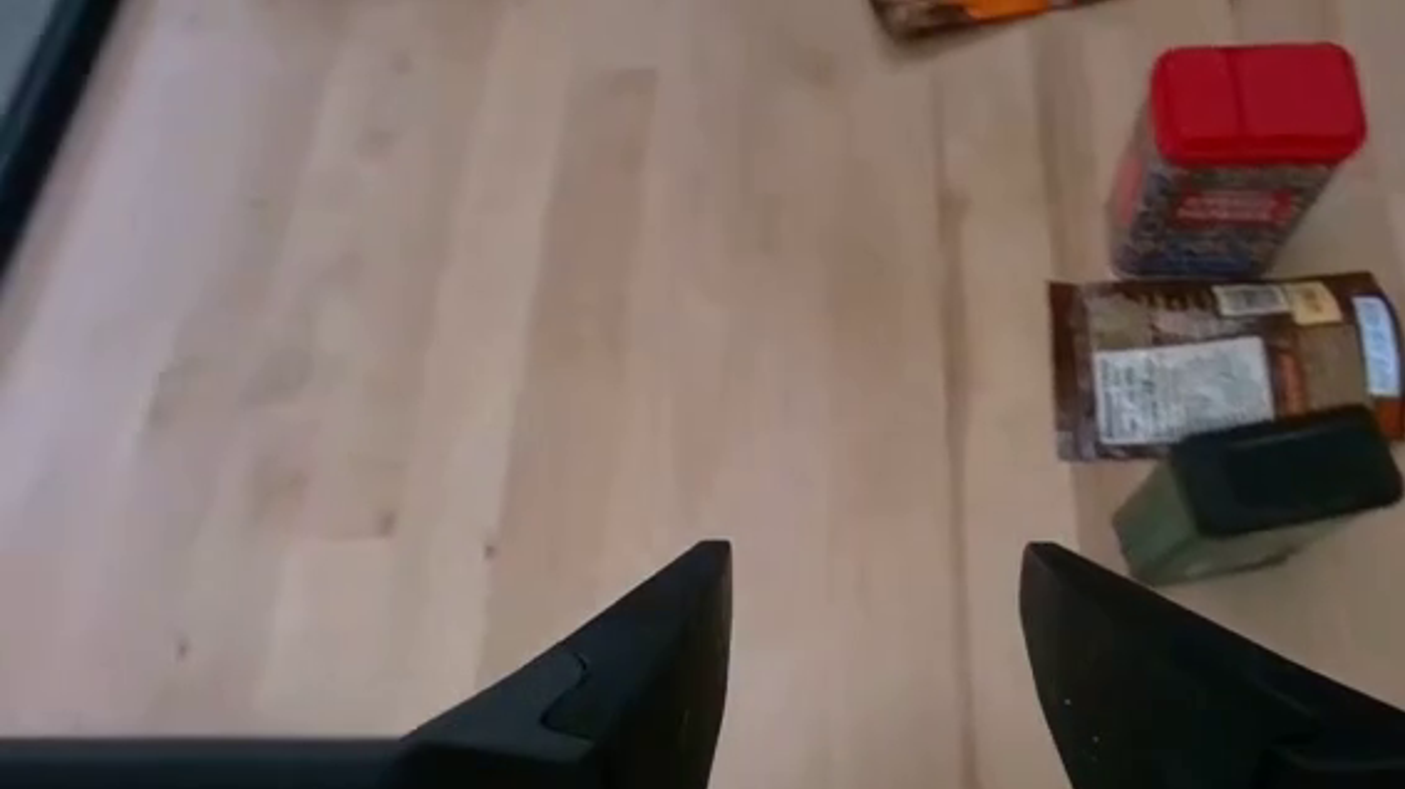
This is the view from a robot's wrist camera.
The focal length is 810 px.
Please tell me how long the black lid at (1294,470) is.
5.6cm
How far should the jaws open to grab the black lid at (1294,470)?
2.9cm
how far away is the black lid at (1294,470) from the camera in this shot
22.1cm
